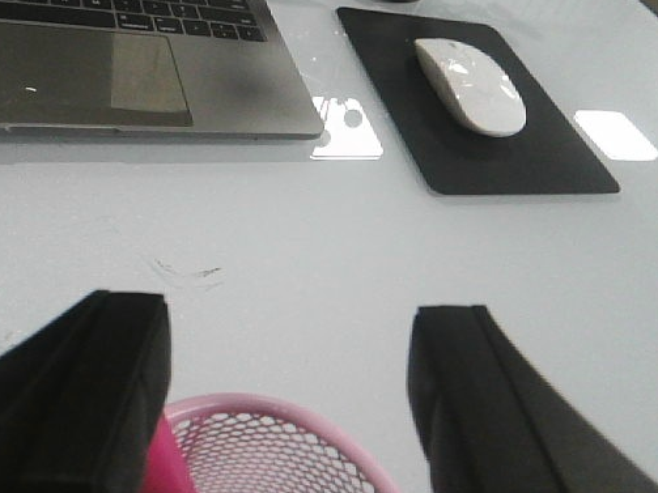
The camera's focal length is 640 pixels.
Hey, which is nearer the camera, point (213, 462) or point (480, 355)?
point (480, 355)
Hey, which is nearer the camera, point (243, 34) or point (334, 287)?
point (334, 287)
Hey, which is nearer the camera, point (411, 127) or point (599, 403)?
point (599, 403)
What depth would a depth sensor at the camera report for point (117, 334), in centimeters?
10
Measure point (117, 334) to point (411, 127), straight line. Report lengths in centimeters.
36
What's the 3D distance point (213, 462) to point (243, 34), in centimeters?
33
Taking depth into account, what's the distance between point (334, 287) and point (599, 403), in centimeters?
15
